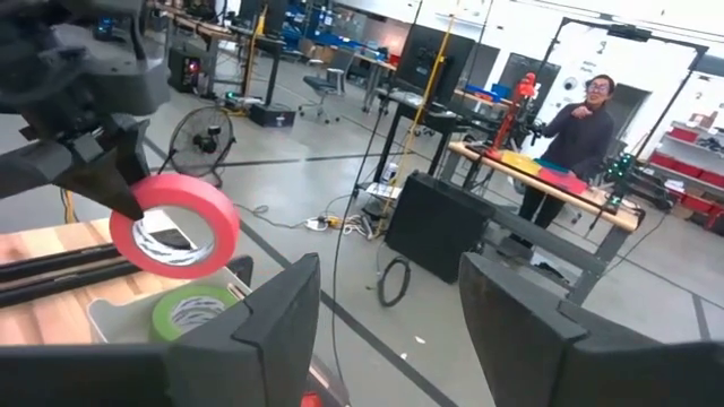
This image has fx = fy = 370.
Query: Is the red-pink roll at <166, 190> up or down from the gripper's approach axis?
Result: down
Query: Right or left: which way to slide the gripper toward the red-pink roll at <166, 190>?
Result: left
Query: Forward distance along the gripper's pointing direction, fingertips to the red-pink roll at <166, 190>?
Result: approx. 8.9 in
